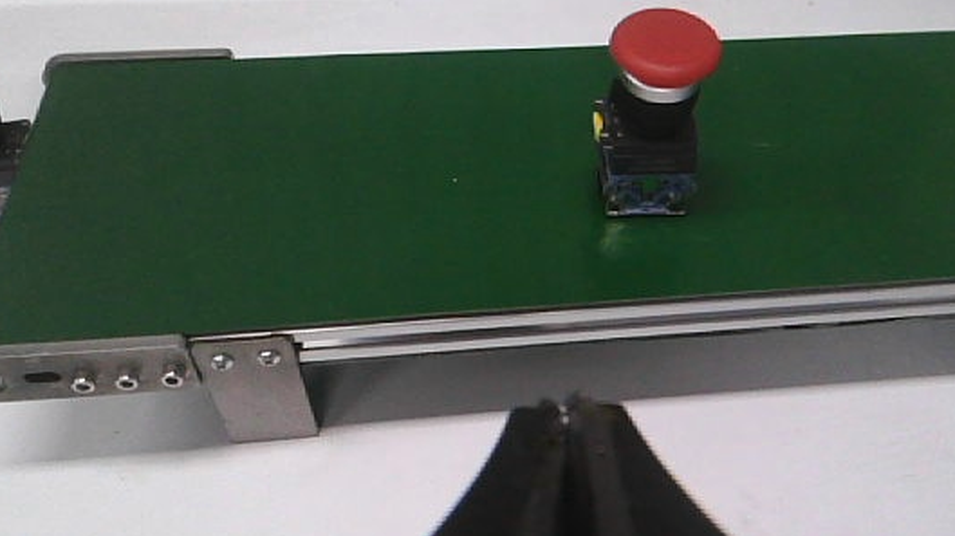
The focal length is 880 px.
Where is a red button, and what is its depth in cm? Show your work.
Pixel: (665, 47)
Edge pixels: (611, 48), (721, 48)
Apparent span = 721 - 611 = 110 px
Actual span ≈ 3.8 cm
Distance = focal length × actual span / apparent span = 880 × 3.8 / 110 = 30.4 cm
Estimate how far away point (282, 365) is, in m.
0.315
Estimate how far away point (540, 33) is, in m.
0.533
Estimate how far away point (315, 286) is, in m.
0.318
